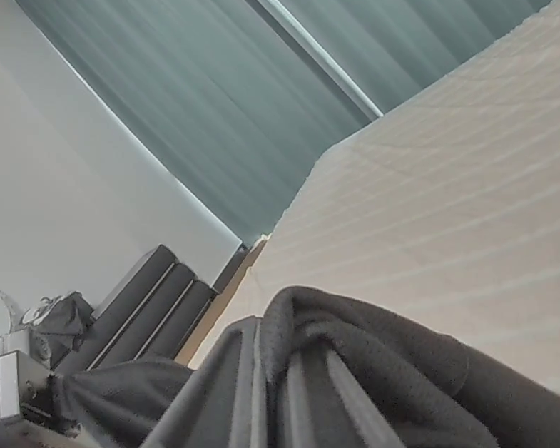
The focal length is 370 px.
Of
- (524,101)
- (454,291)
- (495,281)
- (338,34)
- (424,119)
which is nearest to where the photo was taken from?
(495,281)

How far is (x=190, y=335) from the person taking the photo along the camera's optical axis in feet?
8.085

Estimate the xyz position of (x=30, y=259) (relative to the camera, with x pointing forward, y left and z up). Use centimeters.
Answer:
(221.6, 165.4, -31.0)

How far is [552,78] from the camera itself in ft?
2.204

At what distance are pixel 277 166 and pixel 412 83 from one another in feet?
3.182

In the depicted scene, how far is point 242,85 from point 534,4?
1482 mm

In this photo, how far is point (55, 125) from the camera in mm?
2256

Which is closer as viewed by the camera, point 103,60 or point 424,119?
point 424,119

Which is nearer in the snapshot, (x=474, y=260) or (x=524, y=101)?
(x=474, y=260)

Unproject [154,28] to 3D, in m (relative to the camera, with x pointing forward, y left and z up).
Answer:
(1.875, 0.741, 1.117)

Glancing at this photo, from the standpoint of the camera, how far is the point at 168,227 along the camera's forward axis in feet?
8.632

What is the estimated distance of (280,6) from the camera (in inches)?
60.04

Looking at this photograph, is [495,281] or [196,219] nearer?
[495,281]

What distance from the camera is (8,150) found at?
225.4 cm

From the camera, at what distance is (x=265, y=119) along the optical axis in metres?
2.032

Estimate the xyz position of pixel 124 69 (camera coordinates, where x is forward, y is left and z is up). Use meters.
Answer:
(2.199, 1.053, 1.000)

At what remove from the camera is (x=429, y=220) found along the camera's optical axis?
738 millimetres

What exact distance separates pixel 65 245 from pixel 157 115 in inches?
44.11

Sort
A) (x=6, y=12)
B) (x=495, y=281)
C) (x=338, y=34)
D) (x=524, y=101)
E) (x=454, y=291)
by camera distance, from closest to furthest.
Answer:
(x=495, y=281)
(x=454, y=291)
(x=524, y=101)
(x=338, y=34)
(x=6, y=12)

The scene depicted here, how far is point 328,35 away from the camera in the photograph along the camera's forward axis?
5.082 feet

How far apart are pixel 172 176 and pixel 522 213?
2514mm

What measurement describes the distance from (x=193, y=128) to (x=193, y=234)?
81.1 cm

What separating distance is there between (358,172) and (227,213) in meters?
1.695
